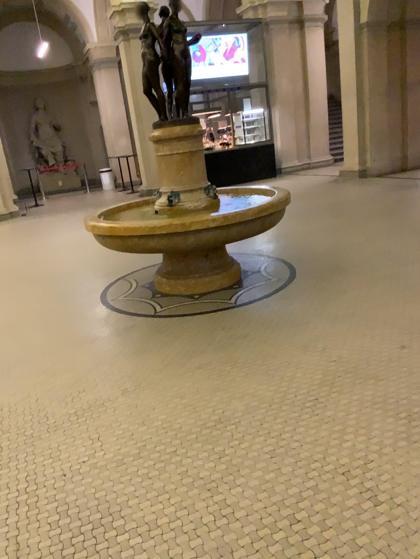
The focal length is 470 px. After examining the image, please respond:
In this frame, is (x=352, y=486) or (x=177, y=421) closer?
(x=352, y=486)

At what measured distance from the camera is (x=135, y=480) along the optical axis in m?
2.01

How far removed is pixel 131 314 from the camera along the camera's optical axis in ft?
13.0

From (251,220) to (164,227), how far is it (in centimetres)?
72

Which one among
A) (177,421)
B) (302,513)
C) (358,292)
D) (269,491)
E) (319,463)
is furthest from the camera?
(358,292)

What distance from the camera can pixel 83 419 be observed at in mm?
2529

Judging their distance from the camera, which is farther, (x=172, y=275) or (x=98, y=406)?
(x=172, y=275)

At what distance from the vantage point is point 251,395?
2551 mm

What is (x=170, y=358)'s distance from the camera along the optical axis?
10.2 ft

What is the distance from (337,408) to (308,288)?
1829 millimetres

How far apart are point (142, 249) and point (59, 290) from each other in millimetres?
1564

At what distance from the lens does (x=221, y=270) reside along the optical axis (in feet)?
14.6

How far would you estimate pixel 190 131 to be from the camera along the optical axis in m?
4.21

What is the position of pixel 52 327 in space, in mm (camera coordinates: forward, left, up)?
(3928, 1321, -458)

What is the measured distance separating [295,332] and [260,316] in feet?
1.35

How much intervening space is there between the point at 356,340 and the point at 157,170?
8.00ft

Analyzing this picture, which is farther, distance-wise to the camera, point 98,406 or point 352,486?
point 98,406

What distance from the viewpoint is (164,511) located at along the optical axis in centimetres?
182

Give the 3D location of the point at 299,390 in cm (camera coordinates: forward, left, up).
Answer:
(253, -49, -64)

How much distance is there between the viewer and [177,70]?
421 centimetres

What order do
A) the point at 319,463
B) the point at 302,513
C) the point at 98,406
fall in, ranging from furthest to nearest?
the point at 98,406
the point at 319,463
the point at 302,513

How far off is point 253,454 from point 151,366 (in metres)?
1.13

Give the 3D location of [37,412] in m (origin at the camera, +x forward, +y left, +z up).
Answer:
(2.65, 0.98, -0.80)
